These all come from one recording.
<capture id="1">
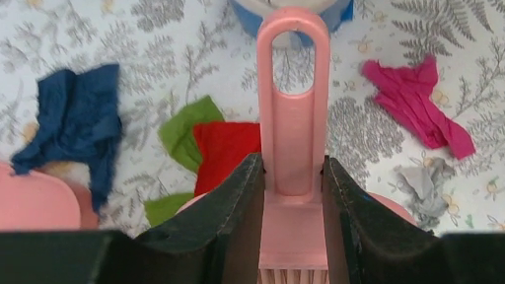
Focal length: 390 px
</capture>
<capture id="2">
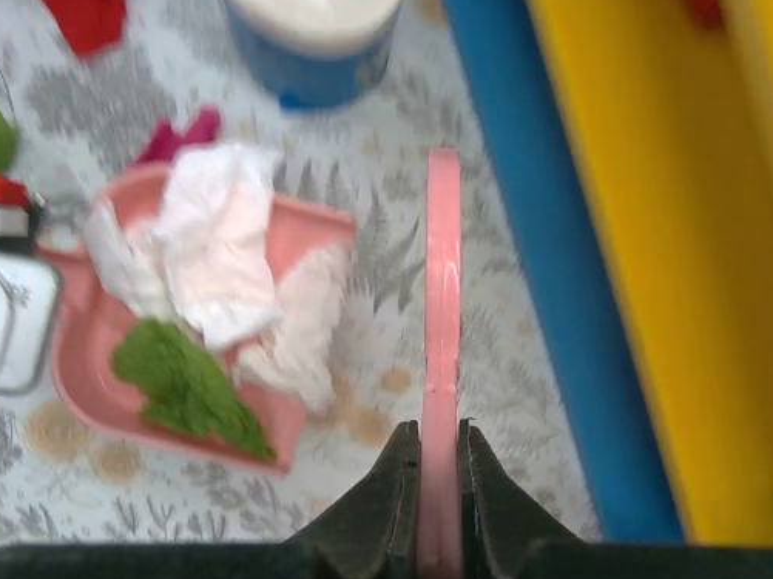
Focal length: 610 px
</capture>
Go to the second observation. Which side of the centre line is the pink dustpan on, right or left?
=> left
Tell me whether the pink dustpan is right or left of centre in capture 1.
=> left
